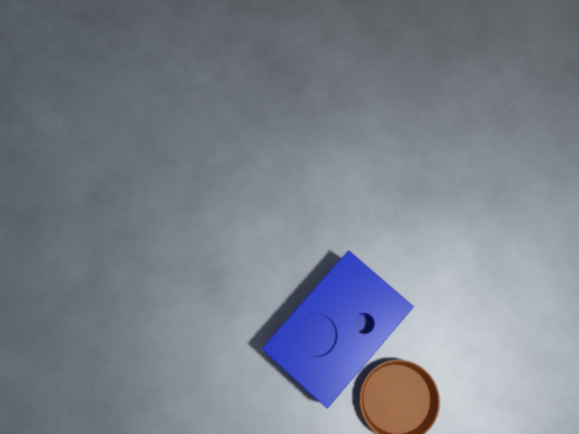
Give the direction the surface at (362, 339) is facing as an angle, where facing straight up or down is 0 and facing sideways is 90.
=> 0 degrees
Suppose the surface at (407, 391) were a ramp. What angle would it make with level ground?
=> 0 degrees
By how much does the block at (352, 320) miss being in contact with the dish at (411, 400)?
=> 0.8 centimeters
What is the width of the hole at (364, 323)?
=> 1.4 centimeters
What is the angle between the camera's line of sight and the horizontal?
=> 78 degrees
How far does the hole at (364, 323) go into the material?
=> 2.0 centimeters
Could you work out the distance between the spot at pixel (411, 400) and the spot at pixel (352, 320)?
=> 8.1 centimeters
